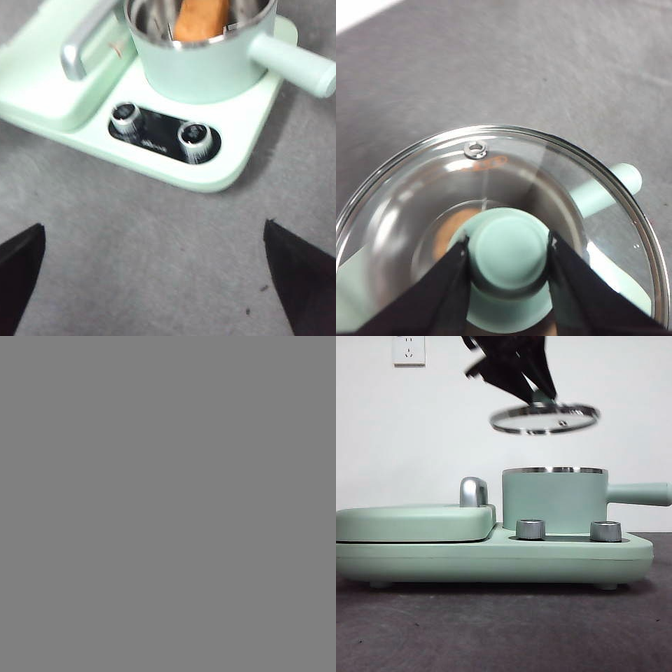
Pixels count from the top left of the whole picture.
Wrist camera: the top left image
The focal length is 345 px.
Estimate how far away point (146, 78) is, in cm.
43.2
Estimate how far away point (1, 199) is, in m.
0.445
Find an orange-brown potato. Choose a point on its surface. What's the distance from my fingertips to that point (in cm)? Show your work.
Where the fingertips would meet: pixel (157, 233), depth ≈ 12.3 cm
Orange-brown potato: pixel (201, 14), depth ≈ 35.0 cm
Forward = object depth - fingertip depth = 35.0 - 12.3 = 22.7 cm
Right of the fingertips ≈ 4.7 cm
Down from the fingertips ≈ -16.8 cm
Total distance = √(forward² + right² + down²) = √(22.7² + 4.7² + (-16.8)²) = 28.6 cm
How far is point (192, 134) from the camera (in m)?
0.348
